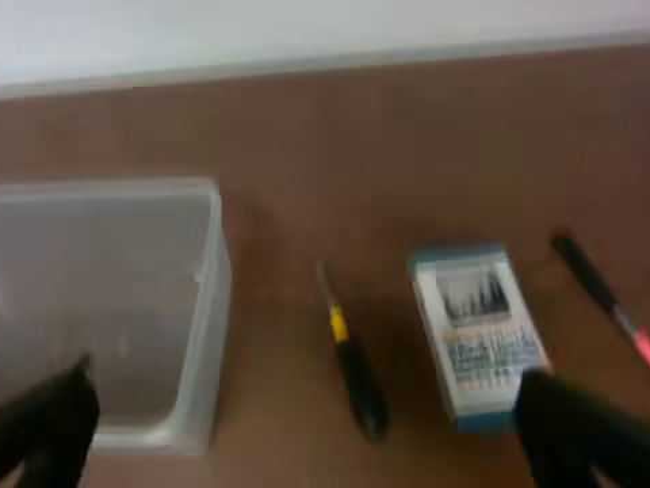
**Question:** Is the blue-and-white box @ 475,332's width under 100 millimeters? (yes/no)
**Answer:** Yes.

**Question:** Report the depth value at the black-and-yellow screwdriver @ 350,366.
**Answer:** 334 millimeters from the camera.

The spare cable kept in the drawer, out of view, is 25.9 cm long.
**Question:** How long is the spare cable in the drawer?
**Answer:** The spare cable is 25.9 cm long.

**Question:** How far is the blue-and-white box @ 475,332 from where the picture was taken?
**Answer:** Around 324 millimeters.

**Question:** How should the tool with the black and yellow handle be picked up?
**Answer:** Grip it by its handle and keep clear of the metal tip.

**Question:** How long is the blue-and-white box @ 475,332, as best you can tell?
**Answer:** 143 millimeters, roughly.

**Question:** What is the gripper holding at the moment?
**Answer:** Nothing

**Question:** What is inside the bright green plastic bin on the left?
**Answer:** The bin on the left is not bright green but a translucent whitish colour, and it looks empty.

